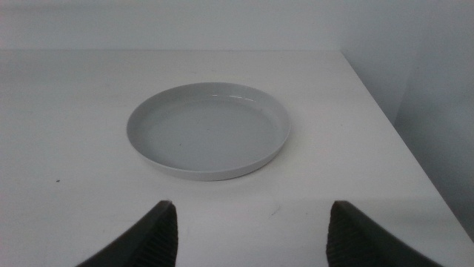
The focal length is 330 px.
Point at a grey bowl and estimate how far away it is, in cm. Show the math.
Pixel: (209, 130)
Opposite edges: (127, 131), (290, 131)
Apparent size = 290 - 127 = 163 px
Actual size ≈ 18.4 cm
Depth = focal length * actual size / apparent size = 330 * 18.4 / 163 = 37.3 cm
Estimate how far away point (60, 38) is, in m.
0.613
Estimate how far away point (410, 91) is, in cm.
64.9
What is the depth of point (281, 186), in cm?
33.3
